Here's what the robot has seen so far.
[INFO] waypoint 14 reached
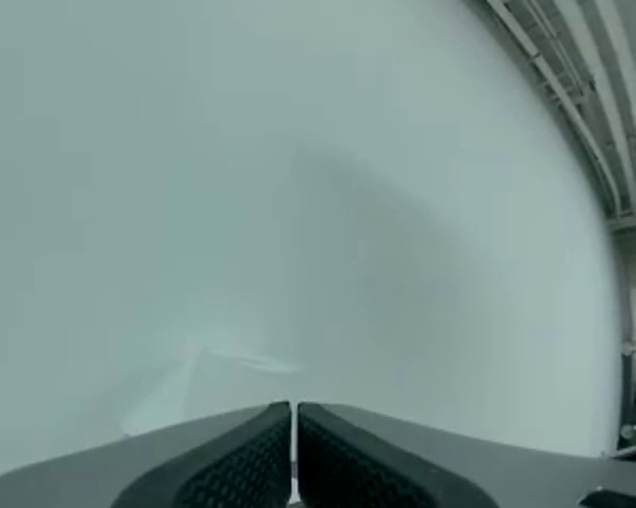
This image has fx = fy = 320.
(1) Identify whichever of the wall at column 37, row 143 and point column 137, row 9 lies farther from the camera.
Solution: Point column 137, row 9
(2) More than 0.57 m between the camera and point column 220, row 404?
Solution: No
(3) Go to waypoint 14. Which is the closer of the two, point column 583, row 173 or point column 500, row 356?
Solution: Point column 500, row 356
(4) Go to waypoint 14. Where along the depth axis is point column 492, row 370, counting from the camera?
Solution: Approximately 0.546 m
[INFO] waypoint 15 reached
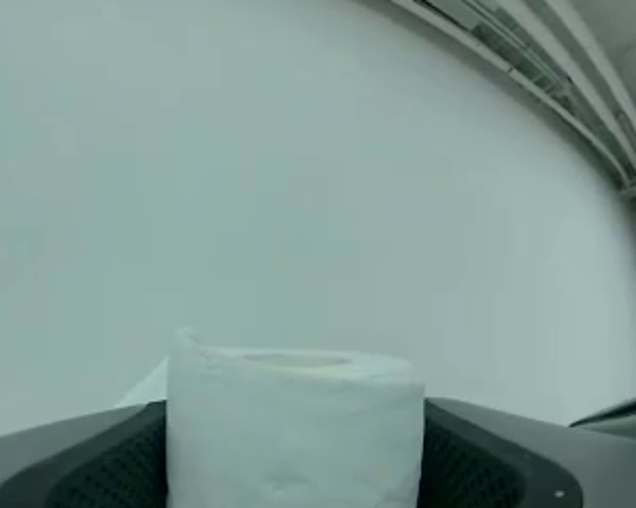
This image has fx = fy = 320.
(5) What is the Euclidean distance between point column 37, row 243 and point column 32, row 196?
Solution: Approximately 0.079 m
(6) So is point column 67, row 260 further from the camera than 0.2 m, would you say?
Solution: Yes
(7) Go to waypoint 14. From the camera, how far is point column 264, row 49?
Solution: Approximately 0.353 m
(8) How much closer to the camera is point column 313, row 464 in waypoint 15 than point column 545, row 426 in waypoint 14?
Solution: 0.660 m
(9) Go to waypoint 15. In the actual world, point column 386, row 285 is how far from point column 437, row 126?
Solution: Approximately 0.632 m
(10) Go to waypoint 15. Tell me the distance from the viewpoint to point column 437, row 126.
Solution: Approximately 0.983 m
